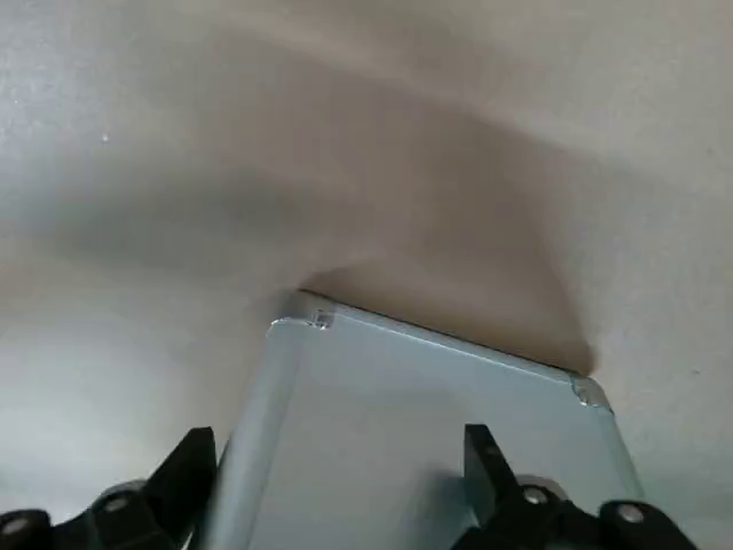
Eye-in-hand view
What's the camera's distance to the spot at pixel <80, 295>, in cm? Around 21 cm
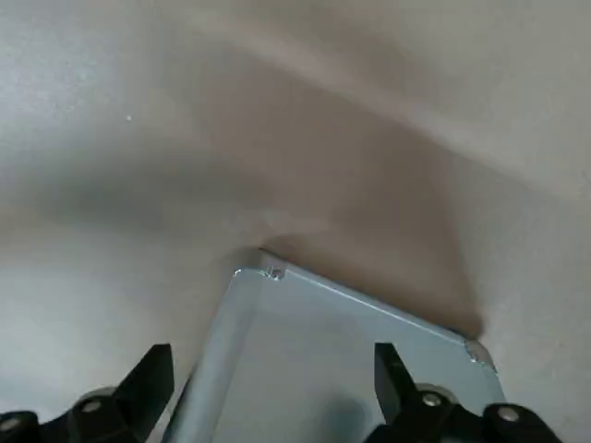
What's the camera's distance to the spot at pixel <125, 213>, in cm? Around 21 cm
